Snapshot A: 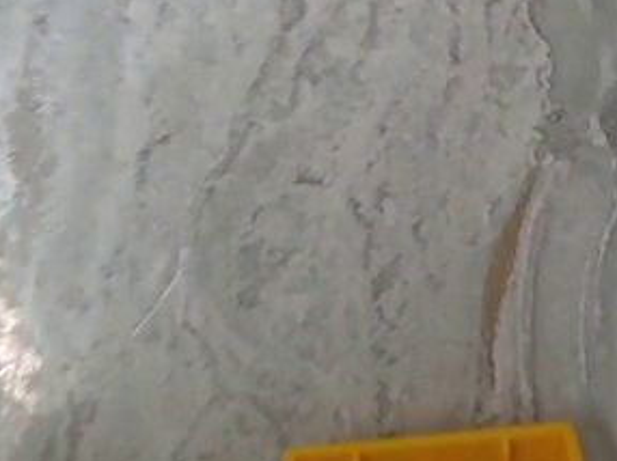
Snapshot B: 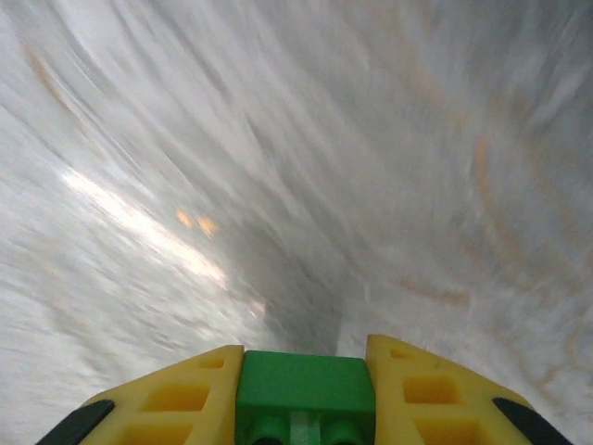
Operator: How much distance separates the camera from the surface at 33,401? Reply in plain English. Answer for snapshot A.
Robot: Approximately 10.2 cm.
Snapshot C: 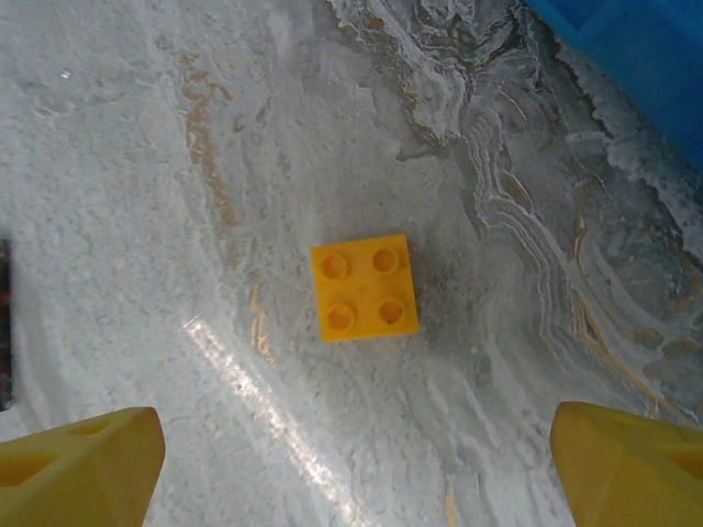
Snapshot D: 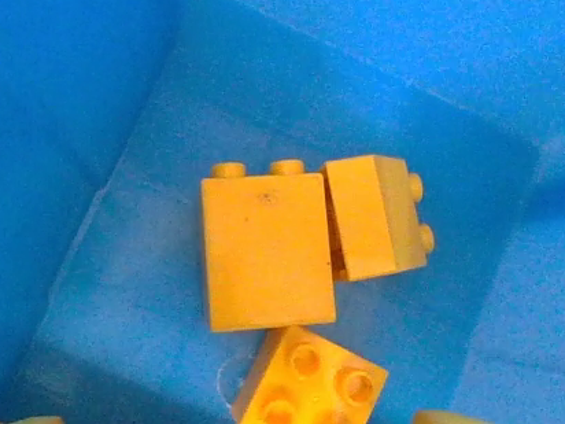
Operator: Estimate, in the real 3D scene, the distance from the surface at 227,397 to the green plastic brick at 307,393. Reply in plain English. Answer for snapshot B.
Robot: I'd say 1.7 cm.
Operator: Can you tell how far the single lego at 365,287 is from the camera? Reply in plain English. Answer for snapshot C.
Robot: Somewhere near 13.7 cm.
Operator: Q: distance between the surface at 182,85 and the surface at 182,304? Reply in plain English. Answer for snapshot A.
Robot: About 2.5 cm.
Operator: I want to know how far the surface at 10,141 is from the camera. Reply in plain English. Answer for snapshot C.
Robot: 18.0 cm or so.
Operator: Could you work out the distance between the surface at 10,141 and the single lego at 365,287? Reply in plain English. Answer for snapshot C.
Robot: About 16.6 cm.
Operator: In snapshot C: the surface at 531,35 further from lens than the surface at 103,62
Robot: No.
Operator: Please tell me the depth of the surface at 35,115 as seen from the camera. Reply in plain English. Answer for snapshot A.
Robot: Somewhere near 10.2 cm.
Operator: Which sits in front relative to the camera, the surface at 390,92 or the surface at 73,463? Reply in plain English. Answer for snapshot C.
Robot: Looks like the surface at 73,463.
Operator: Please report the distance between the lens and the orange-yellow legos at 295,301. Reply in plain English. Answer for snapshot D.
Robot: Roughly 13.5 cm from the viewpoint.
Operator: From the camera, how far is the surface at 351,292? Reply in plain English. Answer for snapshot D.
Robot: Depth: 17.0 cm.
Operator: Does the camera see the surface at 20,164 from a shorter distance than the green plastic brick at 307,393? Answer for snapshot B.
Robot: No.
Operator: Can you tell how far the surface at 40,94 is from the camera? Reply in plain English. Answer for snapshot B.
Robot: It's 10.6 cm away.
